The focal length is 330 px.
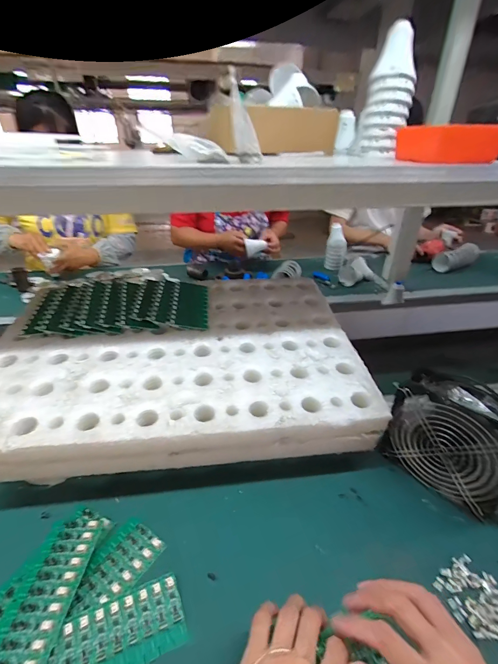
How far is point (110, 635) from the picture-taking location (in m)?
0.32

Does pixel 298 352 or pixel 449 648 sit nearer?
pixel 449 648

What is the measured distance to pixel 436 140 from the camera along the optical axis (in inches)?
17.01

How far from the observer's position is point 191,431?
1.291 feet

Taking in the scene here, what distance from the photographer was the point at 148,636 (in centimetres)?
31.9

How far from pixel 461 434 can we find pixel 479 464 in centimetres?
4.1

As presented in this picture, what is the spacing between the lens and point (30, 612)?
0.32 metres

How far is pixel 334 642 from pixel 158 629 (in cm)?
17.3

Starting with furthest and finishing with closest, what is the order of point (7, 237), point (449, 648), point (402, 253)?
point (7, 237)
point (402, 253)
point (449, 648)

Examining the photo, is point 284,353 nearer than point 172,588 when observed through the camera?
No

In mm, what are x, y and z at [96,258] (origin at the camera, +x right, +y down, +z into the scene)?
(-548, -262, 1177)

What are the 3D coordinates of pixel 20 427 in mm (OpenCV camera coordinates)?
(-269, 112, 385)

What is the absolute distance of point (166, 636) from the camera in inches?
12.61

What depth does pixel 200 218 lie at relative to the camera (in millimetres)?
1203

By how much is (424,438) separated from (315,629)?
269mm

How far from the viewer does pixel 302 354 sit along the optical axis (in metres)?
0.51

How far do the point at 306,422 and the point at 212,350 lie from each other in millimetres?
186

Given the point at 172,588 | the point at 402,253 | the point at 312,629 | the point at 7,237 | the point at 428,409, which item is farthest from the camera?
the point at 7,237

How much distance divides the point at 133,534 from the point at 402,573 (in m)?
0.33

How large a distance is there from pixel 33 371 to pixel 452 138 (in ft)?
2.10

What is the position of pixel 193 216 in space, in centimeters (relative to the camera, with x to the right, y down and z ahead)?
(-20.4, -42.1, 120.0)

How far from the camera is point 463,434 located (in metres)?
0.40

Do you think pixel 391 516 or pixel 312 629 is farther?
pixel 391 516
